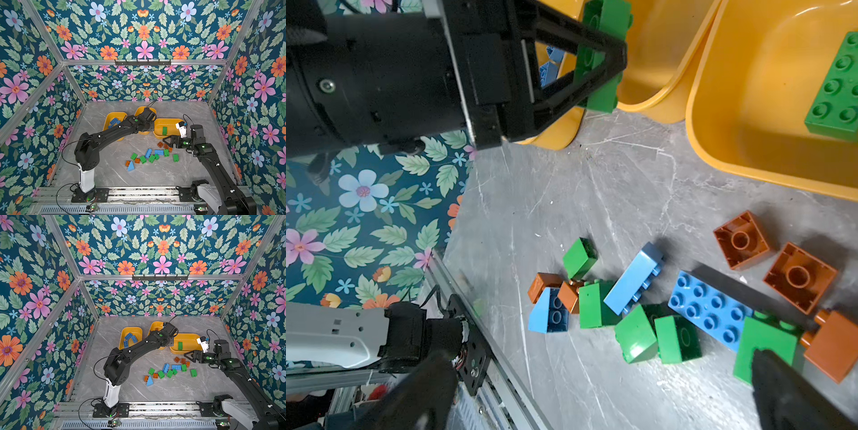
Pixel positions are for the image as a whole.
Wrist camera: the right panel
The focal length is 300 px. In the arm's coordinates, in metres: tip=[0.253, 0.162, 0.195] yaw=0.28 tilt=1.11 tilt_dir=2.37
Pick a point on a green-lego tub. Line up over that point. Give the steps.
Green-lego tub: pixel (756, 49)
Where the gripper would land: (779, 348)
Error right in the image ≈ 0.040 m (measured parallel to the ground, though from here the point appears left of the landing spot)
Error up in the image ≈ 0.219 m
Image right, in the arm's axes = (cos(yaw), sin(yaw)) = (cos(0.28), sin(0.28)) = (0.961, 0.276)
Image up, in the arm's axes = (-sin(yaw), cos(yaw)) = (-0.276, 0.961)
Move = error right × image right + error up × image up = 0.040 × (0.961, 0.276) + 0.219 × (-0.276, 0.961) = (-0.022, 0.221) m
Goal = tip + move = (0.253, 0.162) + (-0.022, 0.221) = (0.231, 0.383) m
Length of the move = √((-0.022)² + 0.221²) = 0.222 m
Already lined up (within 0.02 m)? 0.222 ≥ 0.02, so no
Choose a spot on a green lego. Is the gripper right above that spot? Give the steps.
Green lego: pixel (608, 18)
Where the gripper would land: (779, 348)
Error right in the image ≈ -0.010 m
Error up in the image ≈ 0.177 m
Image right, in the arm's axes = (cos(yaw), sin(yaw)) = (cos(0.28), sin(0.28)) = (0.961, 0.276)
Image up, in the arm's axes = (-sin(yaw), cos(yaw)) = (-0.276, 0.961)
Move = error right × image right + error up × image up = -0.010 × (0.961, 0.276) + 0.177 × (-0.276, 0.961) = (-0.058, 0.167) m
Goal = tip + move = (0.253, 0.162) + (-0.058, 0.167) = (0.195, 0.329) m
Length of the move = √((-0.058)² + 0.167²) = 0.177 m
Lined up (within 0.02 m)? 0.177 ≥ 0.02, so no
